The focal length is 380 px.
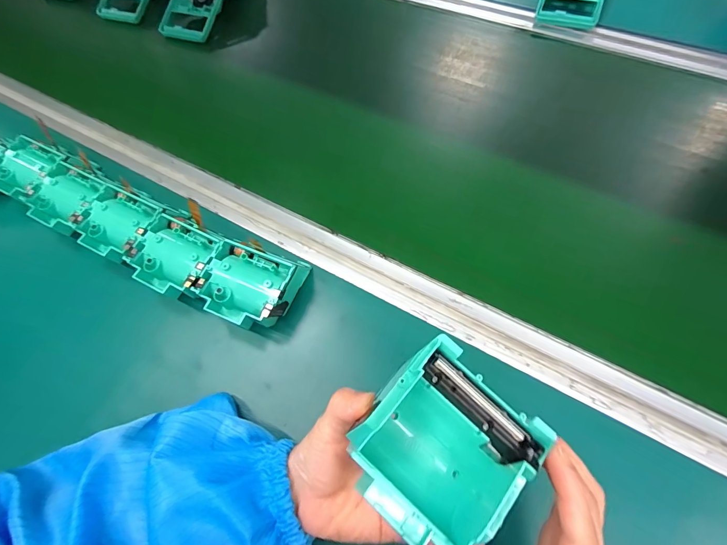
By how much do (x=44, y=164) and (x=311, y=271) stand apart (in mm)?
318

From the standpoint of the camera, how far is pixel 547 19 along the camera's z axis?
19.60 inches

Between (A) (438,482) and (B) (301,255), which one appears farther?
(B) (301,255)

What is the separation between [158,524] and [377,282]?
23.0 cm

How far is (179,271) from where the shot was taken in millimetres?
340

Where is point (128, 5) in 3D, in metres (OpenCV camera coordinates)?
(-0.374, -0.426, 0.583)

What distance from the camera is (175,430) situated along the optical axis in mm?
261

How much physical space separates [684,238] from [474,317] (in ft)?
2.074

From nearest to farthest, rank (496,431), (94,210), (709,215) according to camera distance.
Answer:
1. (496,431)
2. (94,210)
3. (709,215)

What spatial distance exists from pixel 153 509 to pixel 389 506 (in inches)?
5.50

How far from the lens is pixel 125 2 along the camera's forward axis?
1.904 ft

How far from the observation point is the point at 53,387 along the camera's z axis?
3.175 feet

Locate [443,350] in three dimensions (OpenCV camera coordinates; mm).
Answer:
(40, 39, 191)

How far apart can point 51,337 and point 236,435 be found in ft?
3.027

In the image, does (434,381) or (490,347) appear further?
(490,347)

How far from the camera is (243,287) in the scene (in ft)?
1.065

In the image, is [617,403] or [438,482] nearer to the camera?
[438,482]

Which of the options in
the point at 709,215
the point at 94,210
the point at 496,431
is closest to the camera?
the point at 496,431

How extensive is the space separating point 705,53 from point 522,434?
57.1 cm

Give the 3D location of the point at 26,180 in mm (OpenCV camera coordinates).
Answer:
(-365, -101, 408)

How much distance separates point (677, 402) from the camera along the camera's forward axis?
301 millimetres

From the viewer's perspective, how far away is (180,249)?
0.344 metres

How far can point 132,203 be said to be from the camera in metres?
0.376
